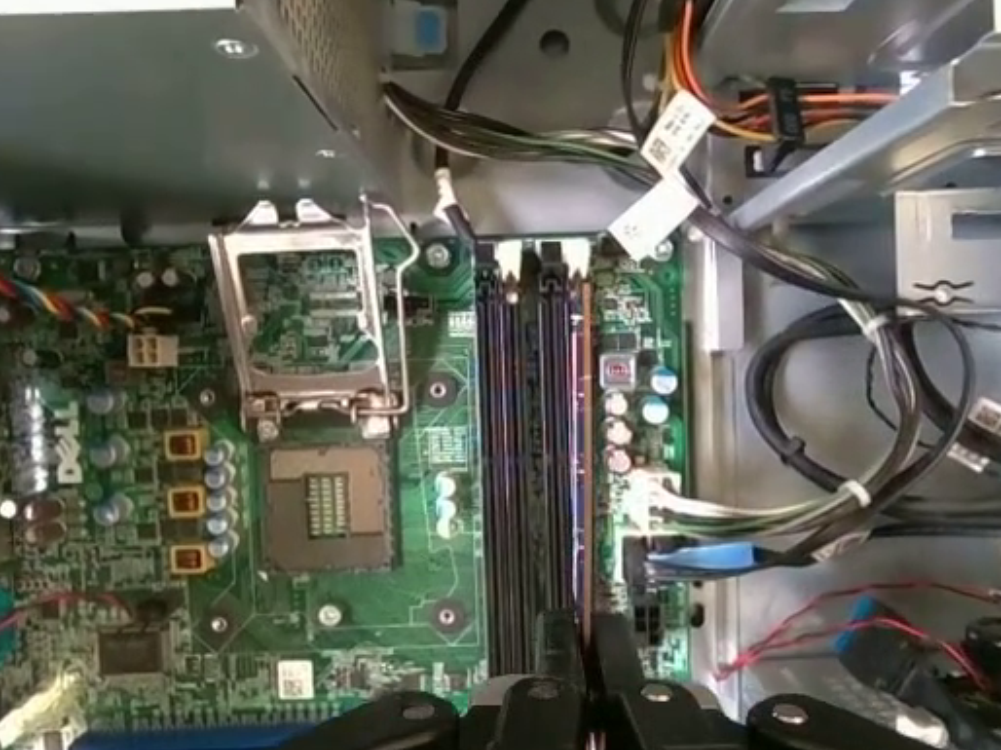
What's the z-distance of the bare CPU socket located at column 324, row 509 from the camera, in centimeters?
Approximately 25.0 centimeters.

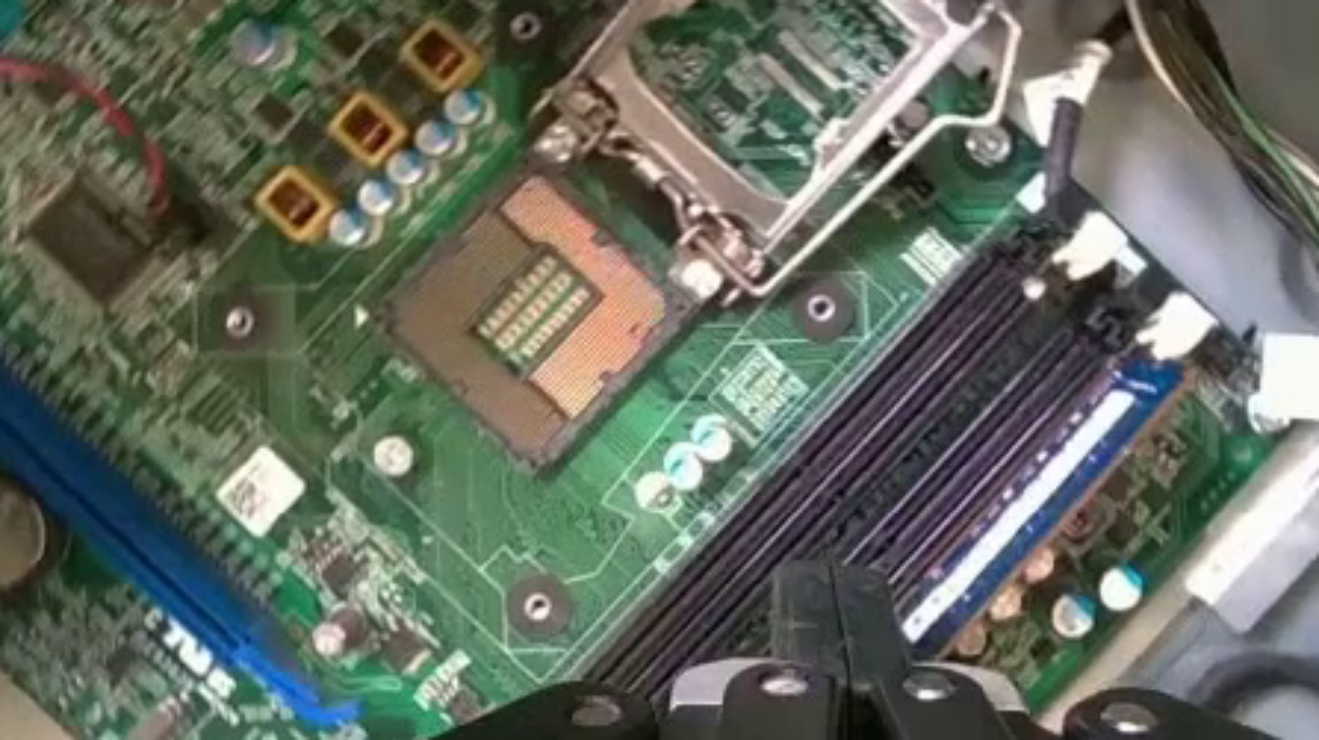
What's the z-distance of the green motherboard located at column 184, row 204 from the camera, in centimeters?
Approximately 20.7 centimeters.

